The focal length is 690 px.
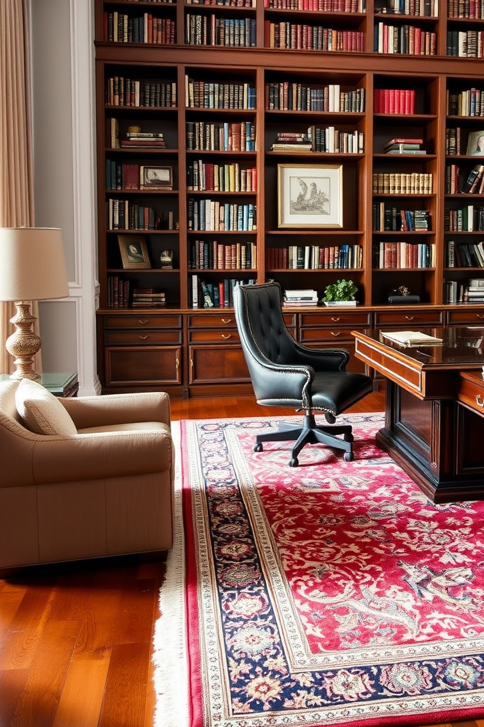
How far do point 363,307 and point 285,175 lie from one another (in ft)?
4.26

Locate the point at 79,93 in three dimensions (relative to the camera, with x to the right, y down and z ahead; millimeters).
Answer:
(-1194, -1986, 5044)

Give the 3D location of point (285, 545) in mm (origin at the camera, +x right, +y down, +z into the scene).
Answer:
(179, 736, 2836)

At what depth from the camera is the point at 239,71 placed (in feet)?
18.2

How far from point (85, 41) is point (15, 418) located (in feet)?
11.6

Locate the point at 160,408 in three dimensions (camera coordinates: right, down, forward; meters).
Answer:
(-0.37, 0.21, 3.22)

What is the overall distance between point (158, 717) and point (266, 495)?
5.39ft

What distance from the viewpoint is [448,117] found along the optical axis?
5660mm

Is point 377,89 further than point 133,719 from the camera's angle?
Yes

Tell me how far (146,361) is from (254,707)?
156 inches

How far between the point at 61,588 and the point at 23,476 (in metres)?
0.42

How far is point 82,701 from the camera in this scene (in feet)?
6.19

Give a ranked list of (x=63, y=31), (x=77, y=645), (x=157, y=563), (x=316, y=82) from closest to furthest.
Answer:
(x=77, y=645) → (x=157, y=563) → (x=63, y=31) → (x=316, y=82)

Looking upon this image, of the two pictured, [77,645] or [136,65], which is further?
[136,65]

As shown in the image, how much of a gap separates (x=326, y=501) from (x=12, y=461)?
148 cm

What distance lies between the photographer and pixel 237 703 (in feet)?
6.06

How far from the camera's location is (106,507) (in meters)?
2.58

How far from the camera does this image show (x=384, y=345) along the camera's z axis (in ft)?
12.3

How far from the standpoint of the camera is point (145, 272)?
5839mm

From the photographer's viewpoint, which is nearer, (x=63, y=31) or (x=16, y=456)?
(x=16, y=456)

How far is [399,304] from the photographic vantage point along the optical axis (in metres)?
5.88

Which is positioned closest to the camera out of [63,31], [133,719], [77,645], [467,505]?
[133,719]

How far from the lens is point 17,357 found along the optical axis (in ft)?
11.2
